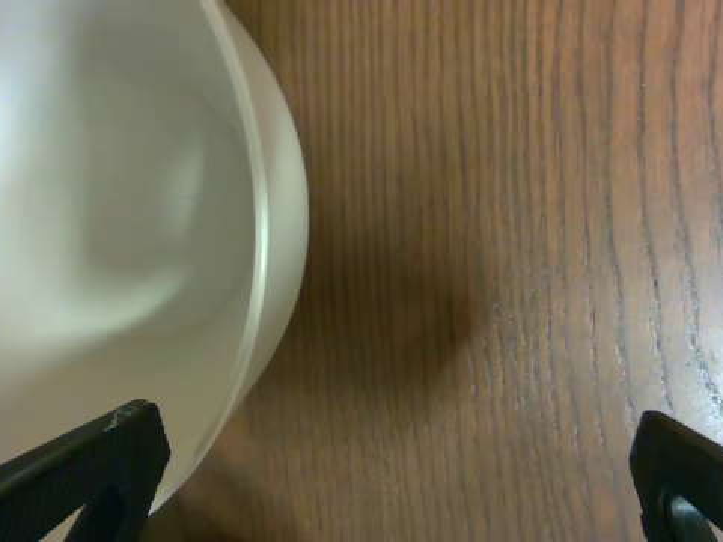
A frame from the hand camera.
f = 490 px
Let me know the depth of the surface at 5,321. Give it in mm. 183 millimetres
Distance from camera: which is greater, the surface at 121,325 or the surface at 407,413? the surface at 121,325
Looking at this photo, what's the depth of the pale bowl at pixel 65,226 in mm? 184 millimetres
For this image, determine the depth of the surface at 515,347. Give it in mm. 144 millimetres
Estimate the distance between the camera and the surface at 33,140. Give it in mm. 180 millimetres
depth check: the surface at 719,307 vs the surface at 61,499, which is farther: the surface at 719,307
